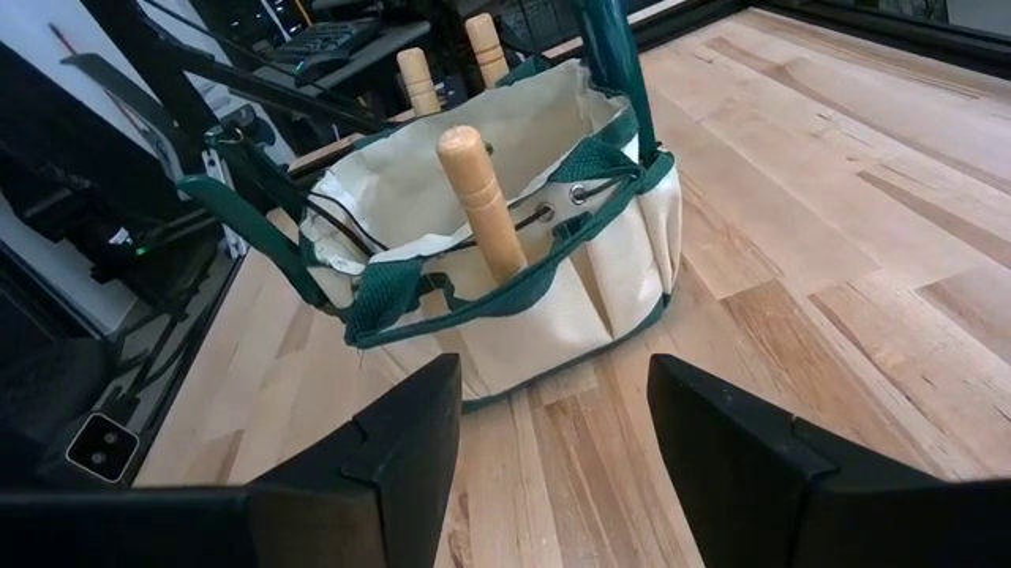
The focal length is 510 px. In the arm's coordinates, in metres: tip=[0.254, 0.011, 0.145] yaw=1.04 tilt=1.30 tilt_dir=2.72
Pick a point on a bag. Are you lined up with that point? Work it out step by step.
Bag: at (384, 265)
Going straight down, the gripper lands: below the picture
Gap right in the picture ~ -0.085 m
Gap up in the picture ~ 0.113 m
Picture right, in the arm's axes = (cos(yaw), sin(yaw)) = (cos(1.04), sin(1.04)) = (0.506, 0.862)
Picture up, in the arm's axes = (-sin(yaw), cos(yaw)) = (-0.862, 0.506)
Move = gap right * picture right + gap up * picture up = -0.085 * (0.506, 0.862) + 0.113 * (-0.862, 0.506) = (-0.140, -0.016) m
Goal = tip + move = (0.254, 0.011) + (-0.140, -0.016) = (0.114, -0.005) m
Length of the move = sqrt((-0.140)**2 + (-0.016)**2) = 0.141 m
Lined up (within 0.02 m)? 0.141 >= 0.02, so no
